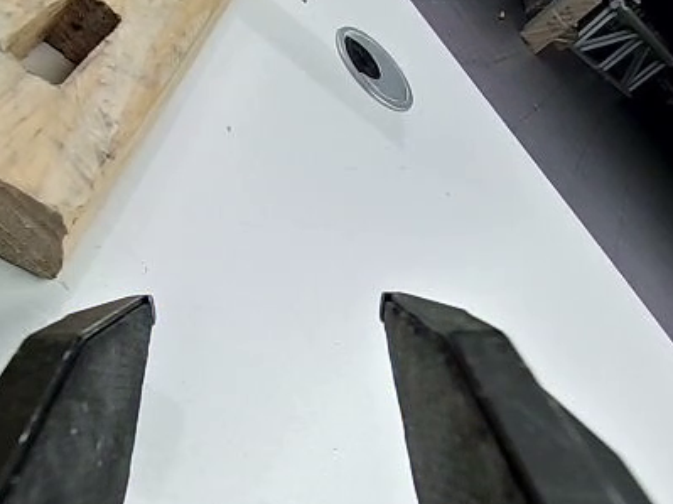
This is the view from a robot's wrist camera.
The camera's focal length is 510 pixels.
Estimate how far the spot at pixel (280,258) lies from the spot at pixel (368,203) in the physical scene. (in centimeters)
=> around 6.3 cm
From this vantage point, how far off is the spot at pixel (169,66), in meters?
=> around 0.135 m
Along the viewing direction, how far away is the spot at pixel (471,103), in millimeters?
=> around 346 mm
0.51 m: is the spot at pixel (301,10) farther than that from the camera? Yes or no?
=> no
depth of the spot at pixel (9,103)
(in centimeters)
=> around 9.4 cm
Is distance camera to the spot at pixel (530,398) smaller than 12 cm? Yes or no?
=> yes
